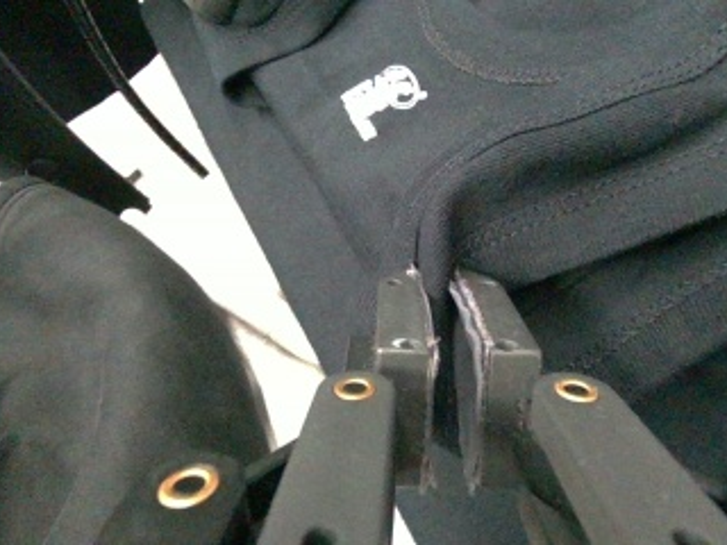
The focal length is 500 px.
* **true distance the white logo near (382, 101) to pixel (444, 73):** 2.0 centimeters
* **camera depth of the white logo near (382, 101):** 14.2 centimeters
* **measured depth of pixel (646, 214):** 8.4 centimeters
